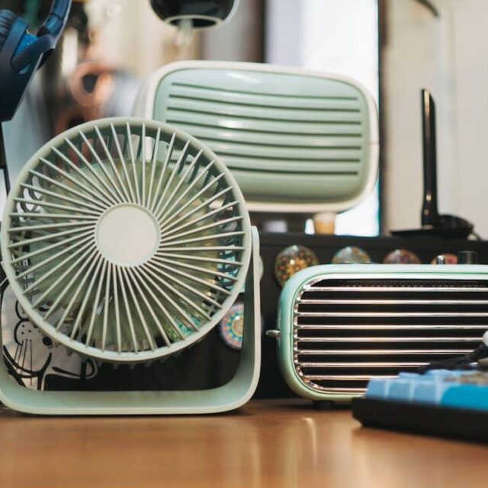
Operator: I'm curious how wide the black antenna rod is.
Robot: approximately 12 mm
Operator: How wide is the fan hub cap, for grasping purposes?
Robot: approximately 46 mm
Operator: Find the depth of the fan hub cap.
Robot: approximately 895 mm
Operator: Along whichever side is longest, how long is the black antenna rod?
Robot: approximately 129 mm
